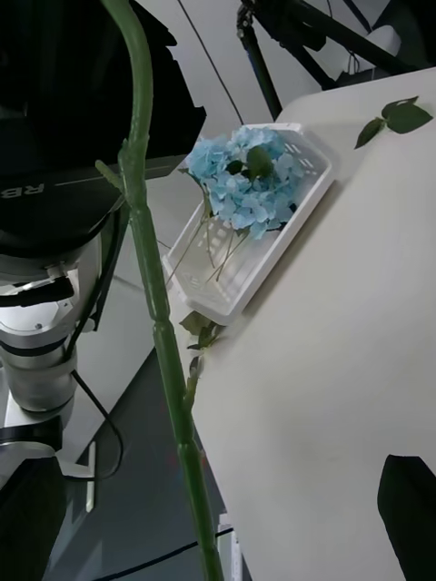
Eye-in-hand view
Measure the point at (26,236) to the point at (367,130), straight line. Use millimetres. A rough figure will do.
640 millimeters
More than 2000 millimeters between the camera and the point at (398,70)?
no
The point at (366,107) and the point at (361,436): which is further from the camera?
the point at (366,107)
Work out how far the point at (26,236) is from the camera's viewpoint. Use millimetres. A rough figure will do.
137 millimeters
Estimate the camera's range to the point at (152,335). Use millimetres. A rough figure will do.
2618 millimeters
